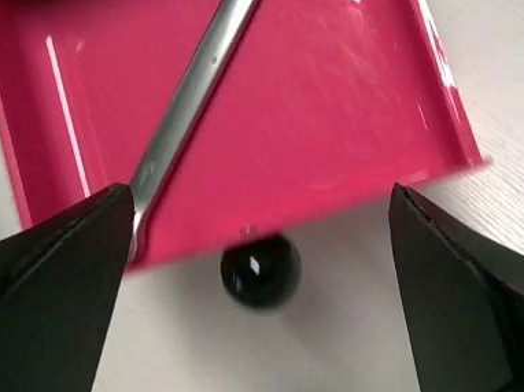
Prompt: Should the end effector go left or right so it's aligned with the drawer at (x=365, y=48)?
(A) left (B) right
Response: B

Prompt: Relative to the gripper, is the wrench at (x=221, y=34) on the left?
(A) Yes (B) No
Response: A

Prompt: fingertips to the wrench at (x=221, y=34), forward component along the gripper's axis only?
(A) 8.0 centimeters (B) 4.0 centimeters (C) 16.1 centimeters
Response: A

